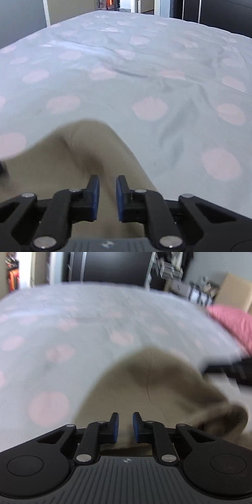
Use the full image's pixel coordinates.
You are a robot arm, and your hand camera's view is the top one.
How far is the bed sheet at (198,80) from where the picture was taken? Answer in a sentence.
The depth of the bed sheet at (198,80) is 495 mm.
How far is the point at (145,12) from where the picture was taken? Answer in a sentence.
The depth of the point at (145,12) is 3253 mm.
How far is the point at (170,193) from where the picture was taken? Answer in a sentence.
The depth of the point at (170,193) is 270 mm.
How far is the point at (243,209) from where the picture was taken? Answer in a sentence.
The depth of the point at (243,209) is 245 mm.
How far is the point at (71,192) from where the picture was taken? Answer in a sentence.
The depth of the point at (71,192) is 94 mm.
